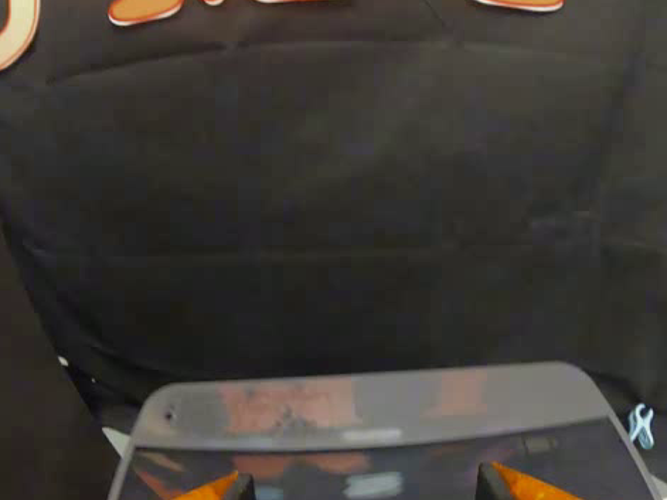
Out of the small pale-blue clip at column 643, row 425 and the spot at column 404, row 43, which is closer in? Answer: The spot at column 404, row 43 is the nearer one.
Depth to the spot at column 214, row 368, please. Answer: That's 102.2 centimetres.
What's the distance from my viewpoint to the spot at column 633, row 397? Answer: The depth is 96.4 centimetres.
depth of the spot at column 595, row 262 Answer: About 81.8 centimetres.
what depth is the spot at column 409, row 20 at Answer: Depth: 61.2 centimetres.
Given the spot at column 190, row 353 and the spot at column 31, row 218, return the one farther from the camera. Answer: The spot at column 190, row 353 is farther.
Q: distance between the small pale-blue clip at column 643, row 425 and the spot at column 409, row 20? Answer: I'd say 120.8 centimetres.
